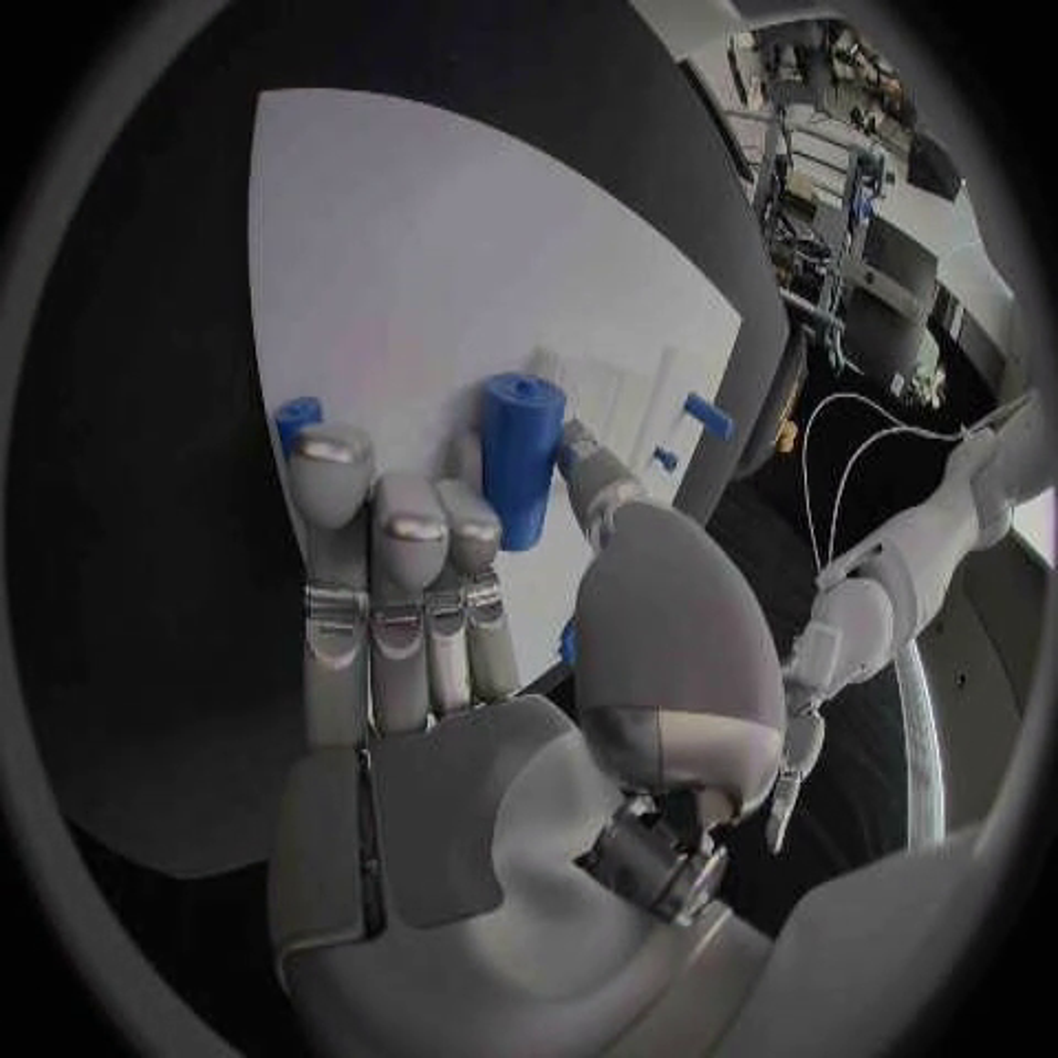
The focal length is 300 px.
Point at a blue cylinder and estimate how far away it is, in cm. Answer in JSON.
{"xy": [523, 413], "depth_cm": 10.5}
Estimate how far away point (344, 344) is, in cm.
7.9
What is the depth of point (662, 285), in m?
0.145
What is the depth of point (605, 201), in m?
0.100
